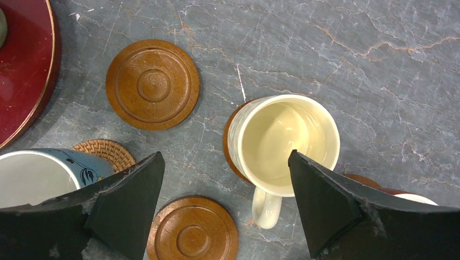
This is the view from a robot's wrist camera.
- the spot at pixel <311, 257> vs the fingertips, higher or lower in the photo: Lower.
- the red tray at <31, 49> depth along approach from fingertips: 0.17 metres.
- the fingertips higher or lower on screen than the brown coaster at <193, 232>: Higher.
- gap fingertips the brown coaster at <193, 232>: 0.18 metres.
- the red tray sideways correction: 0.23 metres left.
